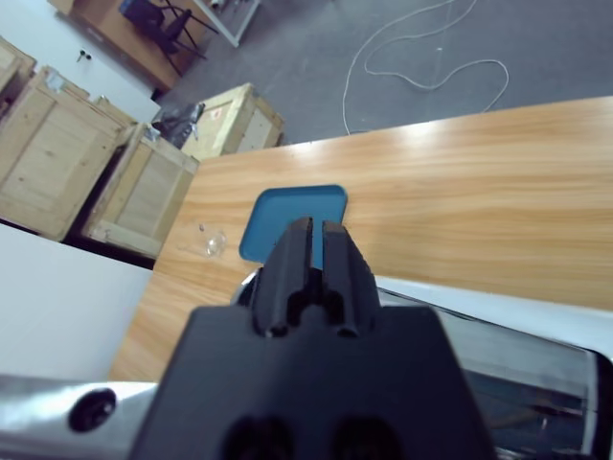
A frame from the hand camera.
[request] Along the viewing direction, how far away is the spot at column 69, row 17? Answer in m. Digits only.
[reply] 3.020
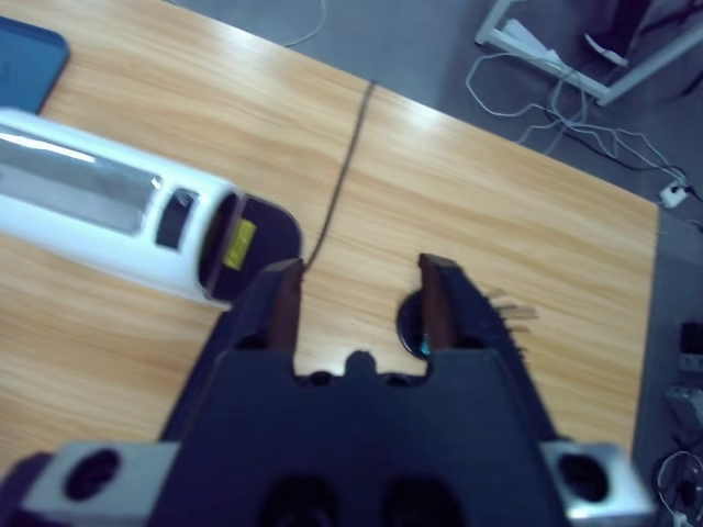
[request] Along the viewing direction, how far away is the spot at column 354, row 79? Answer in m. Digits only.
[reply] 0.541
